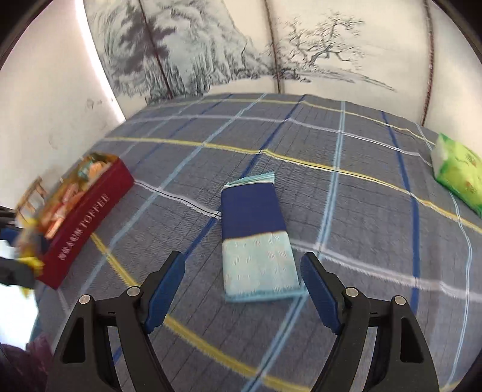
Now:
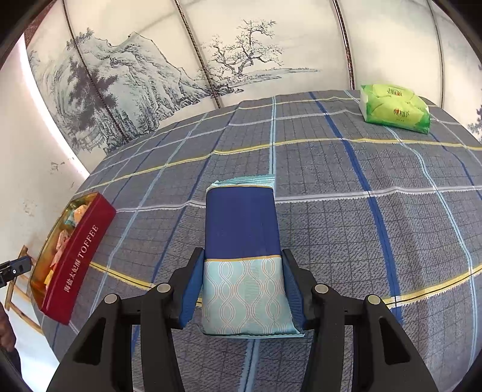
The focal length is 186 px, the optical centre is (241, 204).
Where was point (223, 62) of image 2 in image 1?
[297, 45]
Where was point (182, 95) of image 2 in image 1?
[243, 66]
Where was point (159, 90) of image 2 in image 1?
[218, 54]
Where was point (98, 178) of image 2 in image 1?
[130, 129]
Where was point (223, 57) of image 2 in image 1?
[298, 39]
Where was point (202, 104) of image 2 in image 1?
[262, 82]
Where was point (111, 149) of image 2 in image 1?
[152, 99]
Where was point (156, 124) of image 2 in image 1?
[206, 88]
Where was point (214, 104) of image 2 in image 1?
[274, 86]
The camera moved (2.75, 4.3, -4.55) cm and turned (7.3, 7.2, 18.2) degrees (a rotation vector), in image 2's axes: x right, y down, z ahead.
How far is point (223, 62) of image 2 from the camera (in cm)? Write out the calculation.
In image 1: (297, 45)
Lens distortion: too large to triangulate
Depth ≈ 49.7 cm
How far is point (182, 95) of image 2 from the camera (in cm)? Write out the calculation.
In image 1: (243, 66)
Lens distortion: too large to triangulate
Depth ≈ 59.8 cm
